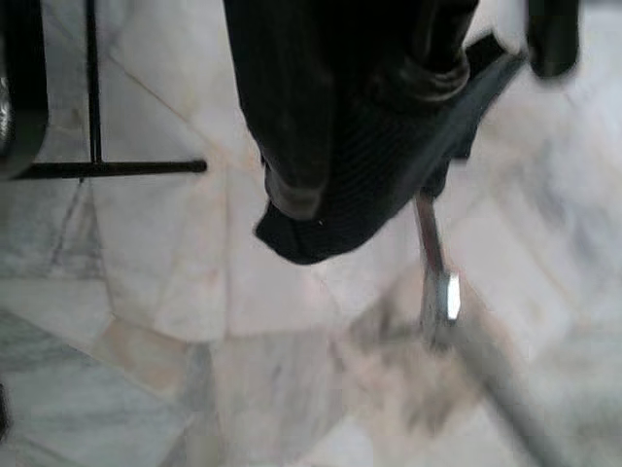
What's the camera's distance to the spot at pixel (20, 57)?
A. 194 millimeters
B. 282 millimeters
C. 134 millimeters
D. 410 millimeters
B
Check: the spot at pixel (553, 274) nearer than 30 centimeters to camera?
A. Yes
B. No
B
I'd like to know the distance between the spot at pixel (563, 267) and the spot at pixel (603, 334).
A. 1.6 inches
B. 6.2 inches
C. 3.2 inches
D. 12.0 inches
B
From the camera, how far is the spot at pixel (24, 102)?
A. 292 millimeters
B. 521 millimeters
A
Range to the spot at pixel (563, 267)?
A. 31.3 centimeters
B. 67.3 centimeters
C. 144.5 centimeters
B
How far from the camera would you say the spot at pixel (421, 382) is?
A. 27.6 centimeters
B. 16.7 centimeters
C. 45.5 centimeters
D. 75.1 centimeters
D
